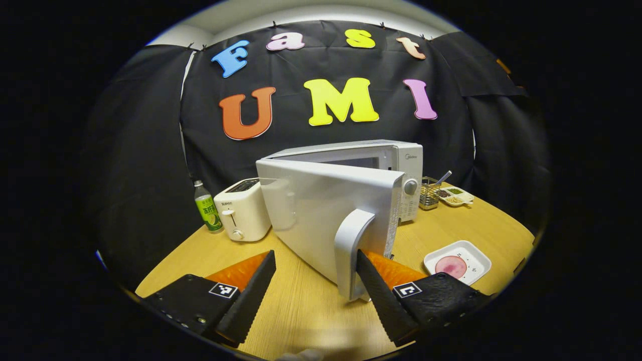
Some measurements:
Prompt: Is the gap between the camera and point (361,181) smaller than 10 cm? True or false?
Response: False.

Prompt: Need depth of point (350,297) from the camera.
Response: 14.5 cm.

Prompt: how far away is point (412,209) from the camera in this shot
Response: 38.8 cm.

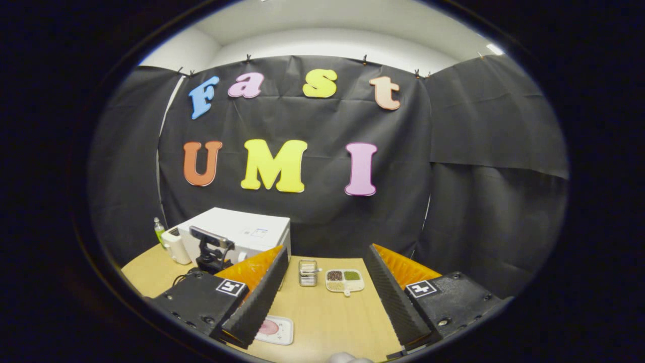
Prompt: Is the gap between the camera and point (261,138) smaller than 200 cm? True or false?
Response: True.

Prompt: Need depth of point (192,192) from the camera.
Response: 70.4 cm.

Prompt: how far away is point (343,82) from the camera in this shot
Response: 76.9 cm.

